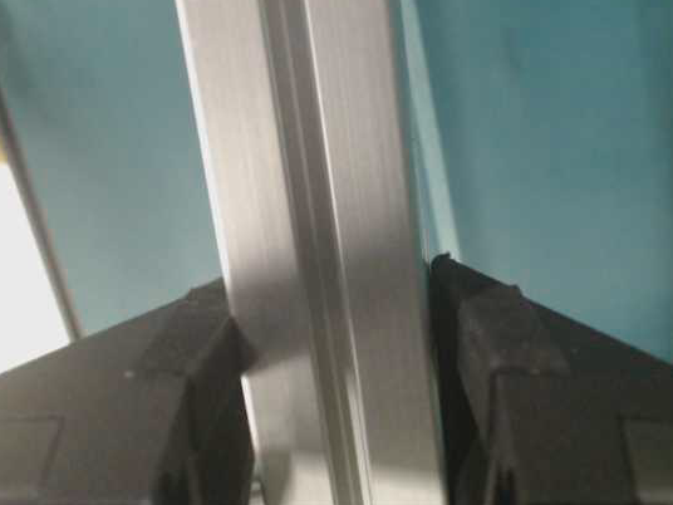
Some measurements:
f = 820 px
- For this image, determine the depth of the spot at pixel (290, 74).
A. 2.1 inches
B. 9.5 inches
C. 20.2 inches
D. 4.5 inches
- D.
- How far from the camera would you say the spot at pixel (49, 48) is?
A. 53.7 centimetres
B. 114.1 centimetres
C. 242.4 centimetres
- A.
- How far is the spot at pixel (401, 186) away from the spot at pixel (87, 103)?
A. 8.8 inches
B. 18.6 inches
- B.
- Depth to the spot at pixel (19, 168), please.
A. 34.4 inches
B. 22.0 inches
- B.
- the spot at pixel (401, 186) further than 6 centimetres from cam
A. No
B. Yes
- B.
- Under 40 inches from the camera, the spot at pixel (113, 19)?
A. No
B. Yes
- B.
